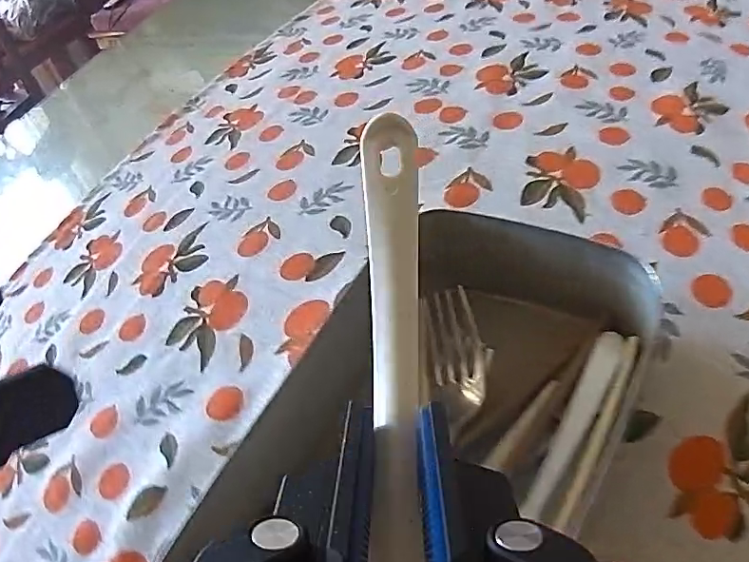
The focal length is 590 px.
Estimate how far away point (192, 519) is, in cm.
19.0
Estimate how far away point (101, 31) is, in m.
1.406
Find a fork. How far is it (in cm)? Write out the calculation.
Position in the image: (458, 356)
Edge pixels: (447, 289), (470, 419)
Span in the image = sqrt((470 - 447)^2 + (419 - 289)^2) = 132 px
Actual span: about 5.8 cm
Distance = focal length * actual span / span in the image = 590 * 5.8 / 132 = 25.9 cm
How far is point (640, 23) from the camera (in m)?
0.443
